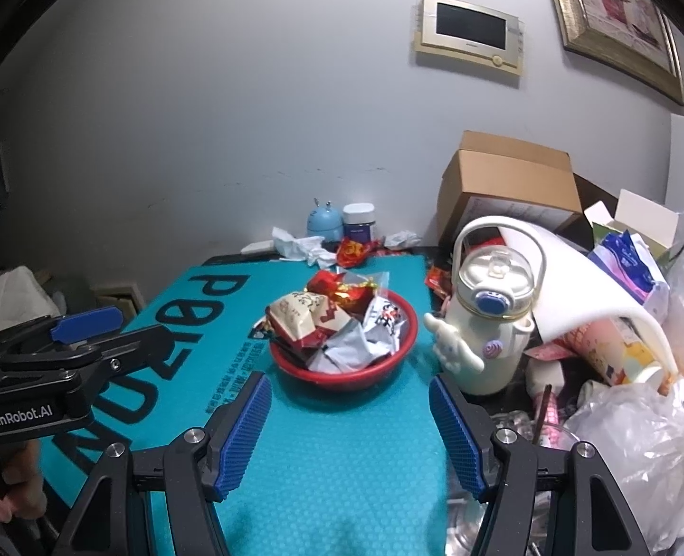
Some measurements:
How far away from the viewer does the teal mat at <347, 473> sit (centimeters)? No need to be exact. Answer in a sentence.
The camera sees the teal mat at <347, 473> at a depth of 23 cm.
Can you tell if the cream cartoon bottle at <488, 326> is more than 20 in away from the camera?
no
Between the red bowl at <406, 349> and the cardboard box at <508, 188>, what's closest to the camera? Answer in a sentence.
The red bowl at <406, 349> and the cardboard box at <508, 188> differ in depth, and the closer of them is the red bowl.
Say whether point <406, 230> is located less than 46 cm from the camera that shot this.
no
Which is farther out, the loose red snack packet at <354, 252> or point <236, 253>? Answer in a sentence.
Comparing how far the loose red snack packet at <354, 252> and point <236, 253> are from the camera, the farther is point <236, 253>.
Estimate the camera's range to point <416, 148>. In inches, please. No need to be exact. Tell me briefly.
Point <416, 148> is at a depth of 23 in.
